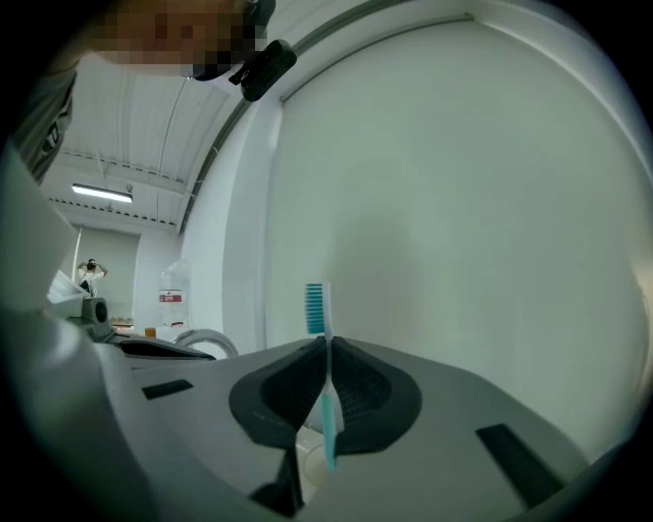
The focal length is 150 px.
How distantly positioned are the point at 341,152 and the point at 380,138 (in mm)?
123

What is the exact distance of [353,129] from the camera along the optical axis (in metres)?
0.40

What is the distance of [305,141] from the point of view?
1.743 feet

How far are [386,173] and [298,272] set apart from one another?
34.8cm

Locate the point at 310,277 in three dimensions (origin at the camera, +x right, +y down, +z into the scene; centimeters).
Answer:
(-4.8, 4.6, 40.9)

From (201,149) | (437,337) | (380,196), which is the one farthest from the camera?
(201,149)

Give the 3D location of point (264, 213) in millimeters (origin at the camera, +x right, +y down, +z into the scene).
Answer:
(-265, -197, 600)

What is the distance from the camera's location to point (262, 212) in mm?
594

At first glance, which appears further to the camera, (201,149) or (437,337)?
(201,149)

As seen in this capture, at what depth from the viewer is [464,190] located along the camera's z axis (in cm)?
22.3

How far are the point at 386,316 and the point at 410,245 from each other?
0.489ft

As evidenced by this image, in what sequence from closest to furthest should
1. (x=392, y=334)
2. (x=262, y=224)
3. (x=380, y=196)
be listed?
(x=392, y=334) → (x=380, y=196) → (x=262, y=224)

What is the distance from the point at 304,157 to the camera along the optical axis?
1.682 ft

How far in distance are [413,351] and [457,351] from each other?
3.19 inches

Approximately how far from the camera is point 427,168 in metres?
0.27

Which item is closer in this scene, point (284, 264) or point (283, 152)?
point (284, 264)

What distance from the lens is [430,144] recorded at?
0.26 meters

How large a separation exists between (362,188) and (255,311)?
1.700ft

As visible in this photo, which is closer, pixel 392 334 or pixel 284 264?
pixel 392 334

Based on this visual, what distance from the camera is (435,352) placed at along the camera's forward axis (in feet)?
0.73

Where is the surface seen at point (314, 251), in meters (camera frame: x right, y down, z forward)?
(-0.037, -0.026, 0.415)

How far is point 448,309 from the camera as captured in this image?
8.85 inches

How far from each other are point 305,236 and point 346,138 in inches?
13.33
